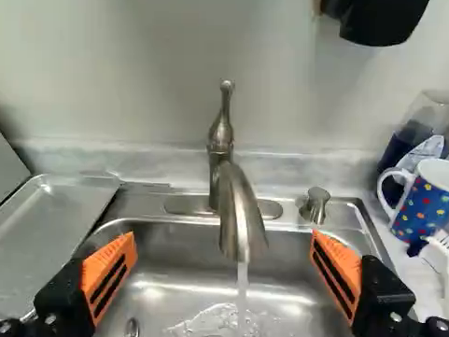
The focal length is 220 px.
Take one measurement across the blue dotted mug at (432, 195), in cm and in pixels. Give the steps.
Real size ≈ 11.8 cm
Opposite edges: (420, 163), (444, 226)
Size in the image = √((444 - 420)² + (226 - 163)²) = 67 px
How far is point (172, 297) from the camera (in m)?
0.559
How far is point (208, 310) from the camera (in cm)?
54.0
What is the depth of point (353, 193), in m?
0.524
